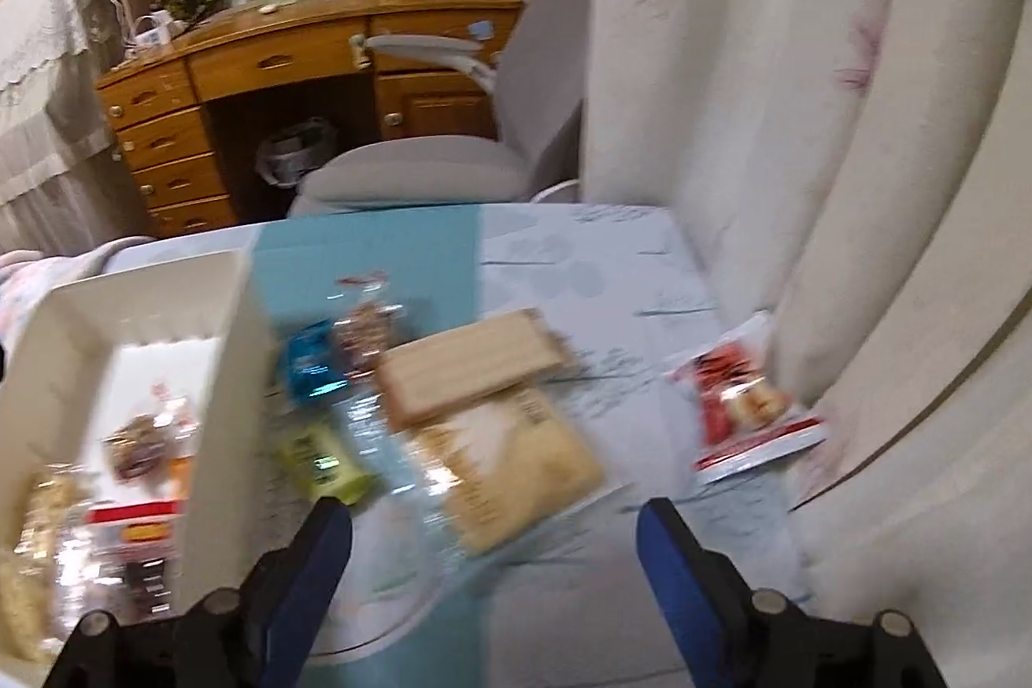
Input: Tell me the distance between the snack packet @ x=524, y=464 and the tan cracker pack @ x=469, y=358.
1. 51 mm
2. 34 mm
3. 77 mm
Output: 3.
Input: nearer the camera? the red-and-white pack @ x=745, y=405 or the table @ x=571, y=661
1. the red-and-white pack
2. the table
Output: 2.
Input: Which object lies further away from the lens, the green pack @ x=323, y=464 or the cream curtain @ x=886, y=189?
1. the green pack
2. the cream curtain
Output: 1.
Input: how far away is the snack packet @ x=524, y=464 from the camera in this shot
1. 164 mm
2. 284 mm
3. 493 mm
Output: 2.
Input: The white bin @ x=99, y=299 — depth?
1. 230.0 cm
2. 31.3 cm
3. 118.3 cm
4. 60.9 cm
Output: 2.
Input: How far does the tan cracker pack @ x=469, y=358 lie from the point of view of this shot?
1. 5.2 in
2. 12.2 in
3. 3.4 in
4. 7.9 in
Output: 2.
